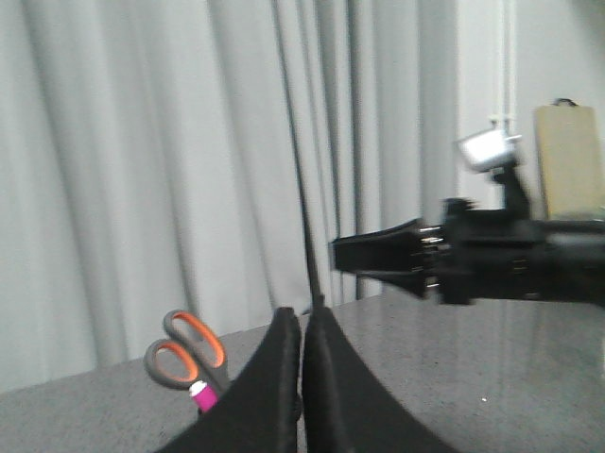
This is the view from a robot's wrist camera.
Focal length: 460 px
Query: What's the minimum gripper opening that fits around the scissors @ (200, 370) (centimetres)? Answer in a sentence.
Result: For the scissors @ (200, 370), the width is 7 cm.
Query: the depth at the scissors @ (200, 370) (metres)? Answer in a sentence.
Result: Measured from the camera, the scissors @ (200, 370) is 0.41 m away.
